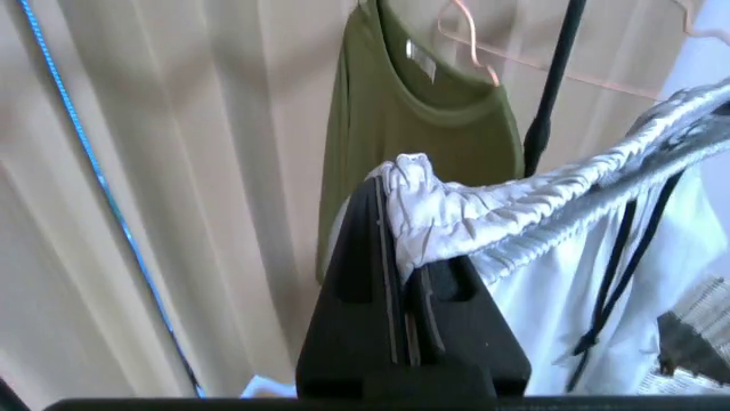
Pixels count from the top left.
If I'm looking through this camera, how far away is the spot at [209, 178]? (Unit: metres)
Estimated at 0.531 metres.

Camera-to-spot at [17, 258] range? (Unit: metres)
I'd estimate 0.479 metres.

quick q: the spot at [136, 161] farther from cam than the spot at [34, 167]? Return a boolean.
true

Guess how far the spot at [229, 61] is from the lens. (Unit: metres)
0.467 metres.

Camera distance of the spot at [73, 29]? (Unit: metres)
Roughly 0.384 metres from the viewpoint.

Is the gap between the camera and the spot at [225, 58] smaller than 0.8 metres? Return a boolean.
true

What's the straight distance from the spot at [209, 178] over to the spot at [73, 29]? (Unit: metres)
Straight line: 0.222 metres.

